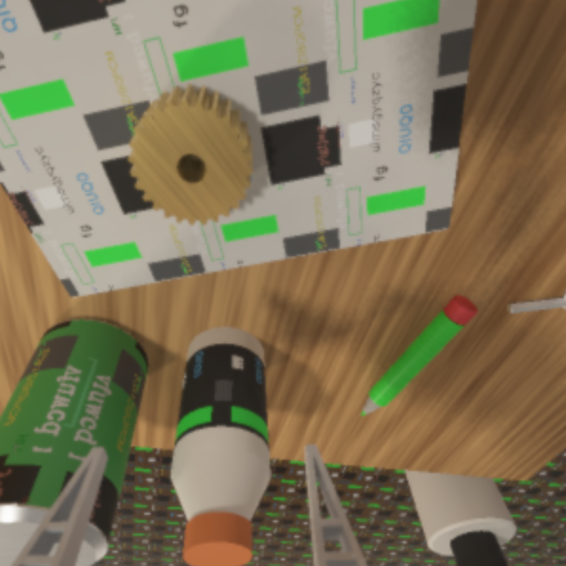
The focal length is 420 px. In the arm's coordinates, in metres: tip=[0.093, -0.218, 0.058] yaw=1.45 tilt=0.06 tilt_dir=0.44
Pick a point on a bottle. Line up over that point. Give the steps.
Bottle: at (221, 447)
Spot straight below the gripper: (219, 266)
Gap right in the picture ≈ -0.002 m
Gap up in the picture ≈ -0.063 m
Picture right, in the arm's axes = (cos(yaw), sin(yaw)) = (cos(1.45), sin(1.45)) = (0.121, 0.993)
Picture up, in the arm's axes = (-sin(yaw), cos(yaw)) = (-0.993, 0.121)
Move = gap right × picture right + gap up × picture up = -0.002 × (0.121, 0.993) + (-0.063) × (-0.993, 0.121) = (0.062, -0.010) m
Target = tip + move = (0.093, -0.218) + (0.062, -0.010) = (0.155, -0.228) m
Length of the move = √(0.062² + (-0.010)²) = 0.063 m
Lined up before moving (within 0.02 m)? 0.063 ≥ 0.02, so no
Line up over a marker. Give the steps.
Marker: at (420, 352)
Spot straight below the gripper: (219, 266)
Gap right in the picture ≈ 0.117 m
Gap up in the picture ≈ -0.076 m
Picture right, in the arm's axes = (cos(yaw), sin(yaw)) = (cos(1.45), sin(1.45)) = (0.121, 0.993)
Picture up, in the arm's axes = (-sin(yaw), cos(yaw)) = (-0.993, 0.121)
Move = gap right × picture right + gap up × picture up = 0.117 × (0.121, 0.993) + (-0.076) × (-0.993, 0.121) = (0.090, 0.107) m
Target = tip + move = (0.093, -0.218) + (0.090, 0.107) = (0.183, -0.111) m
Length of the move = √(0.090² + 0.107²) = 0.140 m
Lined up before moving (within 0.02 m)? 0.140 ≥ 0.02, so no
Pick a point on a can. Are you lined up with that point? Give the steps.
Can: at (50, 443)
Spot straight below the gripper: (219, 266)
Gap right in the picture ≈ -0.075 m
Gap up in the picture ≈ -0.050 m
Picture right, in the arm's axes = (cos(yaw), sin(yaw)) = (cos(1.45), sin(1.45)) = (0.121, 0.993)
Picture up, in the arm's axes = (-sin(yaw), cos(yaw)) = (-0.993, 0.121)
Move = gap right × picture right + gap up × picture up = -0.075 × (0.121, 0.993) + (-0.050) × (-0.993, 0.121) = (0.041, -0.081) m
Target = tip + move = (0.093, -0.218) + (0.041, -0.081) = (0.134, -0.299) m
Length of the move = √(0.041² + (-0.081)²) = 0.091 m
Lined up (within 0.02 m)? 0.091 ≥ 0.02, so no
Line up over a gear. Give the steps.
Gear: at (200, 137)
Spot straight below the gripper: (219, 266)
Gap right in the picture ≈ -0.001 m
Gap up in the picture ≈ 0.062 m
Picture right, in the arm's axes = (cos(yaw), sin(yaw)) = (cos(1.45), sin(1.45)) = (0.121, 0.993)
Picture up, in the arm's axes = (-sin(yaw), cos(yaw)) = (-0.993, 0.121)
Move = gap right × picture right + gap up × picture up = -0.001 × (0.121, 0.993) + 0.062 × (-0.993, 0.121) = (-0.062, 0.007) m
Target = tip + move = (0.093, -0.218) + (-0.062, 0.007) = (0.031, -0.211) m
Length of the move = √((-0.062)² + 0.007²) = 0.062 m
Lined up before moving (within 0.02 m)? 0.062 ≥ 0.02, so no
